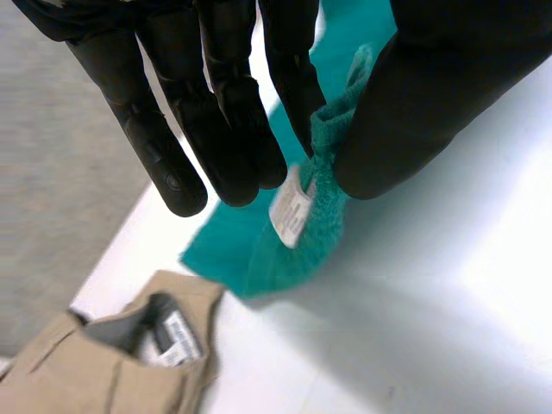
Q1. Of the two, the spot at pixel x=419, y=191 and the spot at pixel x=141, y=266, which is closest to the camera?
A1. the spot at pixel x=419, y=191

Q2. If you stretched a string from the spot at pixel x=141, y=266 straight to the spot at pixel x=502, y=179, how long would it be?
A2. roughly 485mm

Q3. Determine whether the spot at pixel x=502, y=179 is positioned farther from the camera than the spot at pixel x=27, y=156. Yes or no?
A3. no

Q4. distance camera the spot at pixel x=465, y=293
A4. roughly 212mm

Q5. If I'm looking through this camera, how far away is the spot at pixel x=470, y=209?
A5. roughly 237mm

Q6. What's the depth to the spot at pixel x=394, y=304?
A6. roughly 234mm

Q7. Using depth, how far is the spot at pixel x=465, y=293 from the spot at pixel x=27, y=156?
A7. roughly 644mm

